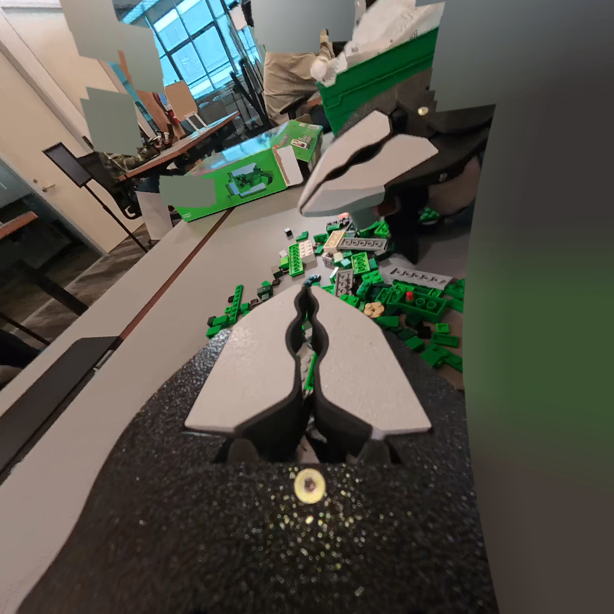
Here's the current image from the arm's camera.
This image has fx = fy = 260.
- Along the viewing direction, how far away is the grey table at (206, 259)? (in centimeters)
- That's 41.4 cm.
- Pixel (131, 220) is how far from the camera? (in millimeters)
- The depth is 3890 mm.
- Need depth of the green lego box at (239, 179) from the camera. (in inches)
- 19.8 in from the camera.
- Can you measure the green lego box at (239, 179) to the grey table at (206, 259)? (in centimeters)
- About 19.7 cm apart.
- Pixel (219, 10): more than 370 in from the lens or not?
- No
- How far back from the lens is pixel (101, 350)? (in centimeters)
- 32.5 cm, roughly.
